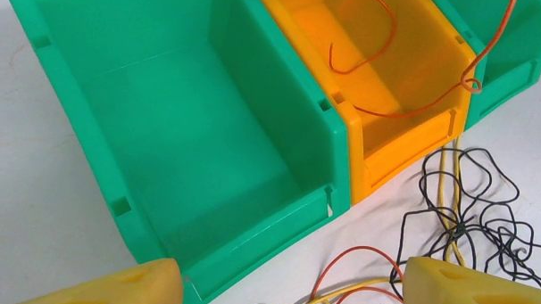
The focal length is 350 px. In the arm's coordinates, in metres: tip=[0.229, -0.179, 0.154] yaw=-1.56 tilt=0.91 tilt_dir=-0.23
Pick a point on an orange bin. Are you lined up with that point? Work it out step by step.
Orange bin: at (425, 61)
Going straight down, the gripper lands at: (226, 293)
Gap right in the picture ≈ 0.132 m
Gap up in the picture ≈ 0.162 m
Picture right, in the arm's axes = (cos(yaw), sin(yaw)) = (cos(-1.56), sin(-1.56)) = (0.011, -1.000)
Picture up, in the arm's axes = (-sin(yaw), cos(yaw)) = (1.000, 0.011)
Move = gap right × picture right + gap up × picture up = 0.132 × (0.011, -1.000) + 0.162 × (1.000, 0.011) = (0.163, -0.130) m
Target = tip + move = (0.229, -0.179) + (0.163, -0.130) = (0.392, -0.309) m
Length of the move = √(0.163² + (-0.130)²) = 0.208 m
Lined up (within 0.02 m)? 0.208 ≥ 0.02, so no
